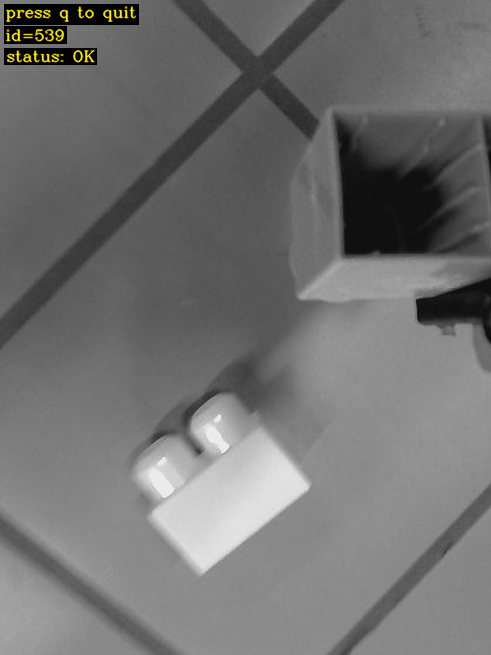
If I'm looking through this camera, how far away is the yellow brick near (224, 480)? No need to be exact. 0.24 metres
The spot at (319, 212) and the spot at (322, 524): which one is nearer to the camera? the spot at (319, 212)
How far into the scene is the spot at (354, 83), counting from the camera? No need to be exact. 0.26 metres
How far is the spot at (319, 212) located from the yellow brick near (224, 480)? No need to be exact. 0.15 metres
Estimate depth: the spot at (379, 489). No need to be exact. 0.28 metres
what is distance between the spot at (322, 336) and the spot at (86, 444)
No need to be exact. 0.13 metres
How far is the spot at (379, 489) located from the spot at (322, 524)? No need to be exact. 0.03 metres
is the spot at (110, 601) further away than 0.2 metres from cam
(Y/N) Y
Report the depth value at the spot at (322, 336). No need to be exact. 0.27 metres
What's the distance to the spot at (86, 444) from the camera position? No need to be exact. 0.27 metres
